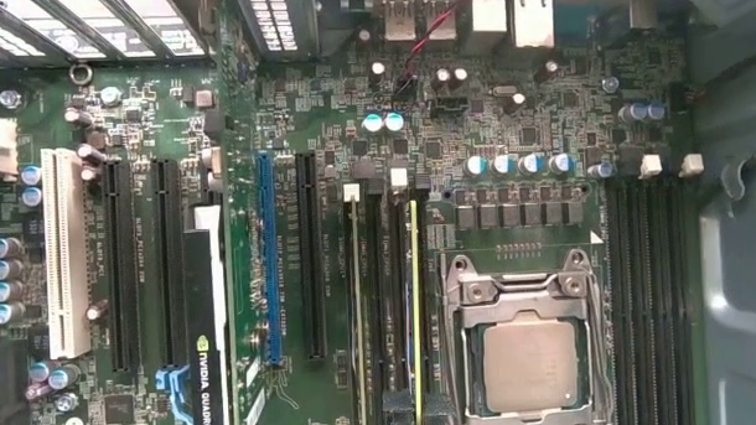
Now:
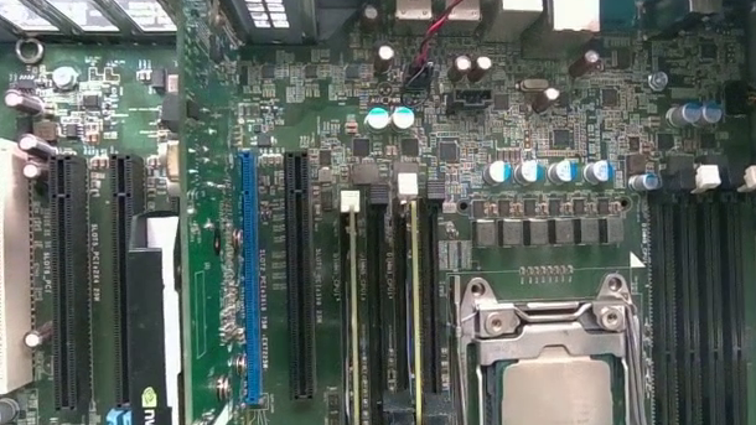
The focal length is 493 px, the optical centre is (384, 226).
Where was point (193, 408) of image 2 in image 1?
[236, 350]
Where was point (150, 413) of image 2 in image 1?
[204, 355]
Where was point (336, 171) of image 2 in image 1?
[339, 168]
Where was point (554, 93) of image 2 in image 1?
[521, 98]
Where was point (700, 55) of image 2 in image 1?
[647, 61]
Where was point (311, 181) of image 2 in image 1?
[318, 177]
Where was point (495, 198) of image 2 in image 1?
[473, 188]
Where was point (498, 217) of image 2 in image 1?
[477, 203]
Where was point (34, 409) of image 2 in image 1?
[92, 373]
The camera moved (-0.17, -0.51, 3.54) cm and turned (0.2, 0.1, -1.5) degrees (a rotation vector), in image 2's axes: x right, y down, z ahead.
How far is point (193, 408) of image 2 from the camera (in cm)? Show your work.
Same point in image 1: (236, 350)
Lens distortion: small
Corrected for the turn = (236, 350) rotated by (-0.2, -0.1, 1.5) degrees = (232, 348)
Parallax in y = 348 - 408 = -60 px
Pixels from centre = 348 - 226 = 122 px
Depth = (focal length × move down - pixels from centre × move ahead) / parallax = (493 × (-0.51) - 122 × 3.54) / (-60) = (-251.43 - 431.88) / (-60) = -683.31 / (-60) = 11.4 cm
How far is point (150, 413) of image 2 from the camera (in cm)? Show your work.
Same point in image 1: (204, 355)
Lens distortion: small
Corrected for the turn = (204, 355) rotated by (-0.2, -0.1, 1.5) degrees = (200, 352)
Parallax in y = 352 - 413 = -61 px
Pixels from centre = 352 - 226 = 126 px
Depth = (focal length × move down - pixels from centre × move ahead) / parallax = (493 × (-0.51) - 126 × 3.54) / (-61) = (-251.43 - 446.04) / (-61) = -697.47 / (-61) = 11.4 cm
